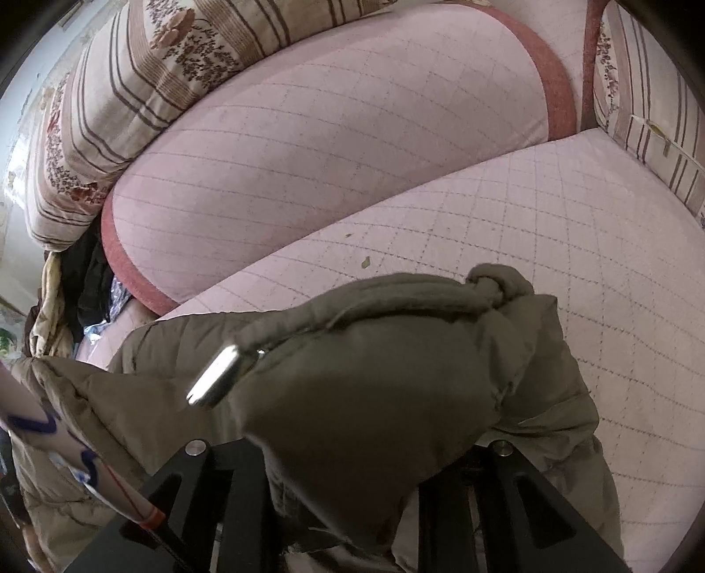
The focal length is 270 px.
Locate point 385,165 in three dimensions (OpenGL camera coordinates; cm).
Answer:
(4.2, 15.6, -27.8)

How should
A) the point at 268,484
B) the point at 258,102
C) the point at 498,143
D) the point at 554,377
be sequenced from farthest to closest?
the point at 498,143, the point at 258,102, the point at 554,377, the point at 268,484

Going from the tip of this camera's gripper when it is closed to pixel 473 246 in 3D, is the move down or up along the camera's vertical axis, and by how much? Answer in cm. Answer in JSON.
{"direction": "up", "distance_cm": 8.8}

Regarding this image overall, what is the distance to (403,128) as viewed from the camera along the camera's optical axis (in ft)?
0.814

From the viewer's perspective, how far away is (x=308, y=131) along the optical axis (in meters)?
0.242

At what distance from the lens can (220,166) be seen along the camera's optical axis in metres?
0.252

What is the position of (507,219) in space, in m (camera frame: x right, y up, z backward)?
(0.155, 0.082, -0.222)

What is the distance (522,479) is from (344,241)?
26.6cm

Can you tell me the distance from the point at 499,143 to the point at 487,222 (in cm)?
14.3

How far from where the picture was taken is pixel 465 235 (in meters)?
0.232

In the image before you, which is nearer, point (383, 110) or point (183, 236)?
point (383, 110)

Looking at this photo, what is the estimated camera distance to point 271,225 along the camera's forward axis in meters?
0.308

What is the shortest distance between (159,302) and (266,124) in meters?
0.315

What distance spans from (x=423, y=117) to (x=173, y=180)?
0.300 m

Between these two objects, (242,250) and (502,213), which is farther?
(242,250)

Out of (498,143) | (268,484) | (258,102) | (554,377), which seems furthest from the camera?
(498,143)

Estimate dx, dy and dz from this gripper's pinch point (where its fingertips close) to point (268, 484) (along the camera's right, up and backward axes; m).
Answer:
(-0.021, -0.009, 0.074)

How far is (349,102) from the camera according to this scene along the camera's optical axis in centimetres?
22.6

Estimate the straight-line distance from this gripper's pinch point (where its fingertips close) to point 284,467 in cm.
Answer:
7.4

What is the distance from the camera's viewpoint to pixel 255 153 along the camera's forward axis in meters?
0.249

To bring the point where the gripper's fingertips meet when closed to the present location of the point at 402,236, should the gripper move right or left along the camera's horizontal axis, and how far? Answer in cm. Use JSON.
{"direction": "right", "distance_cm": 5.2}

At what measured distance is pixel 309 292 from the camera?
0.265 m

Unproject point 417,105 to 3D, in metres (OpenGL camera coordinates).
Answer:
(0.075, 0.215, -0.230)

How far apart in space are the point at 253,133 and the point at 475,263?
25.9 centimetres

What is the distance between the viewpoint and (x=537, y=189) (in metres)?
0.225

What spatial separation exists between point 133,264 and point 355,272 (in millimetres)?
332
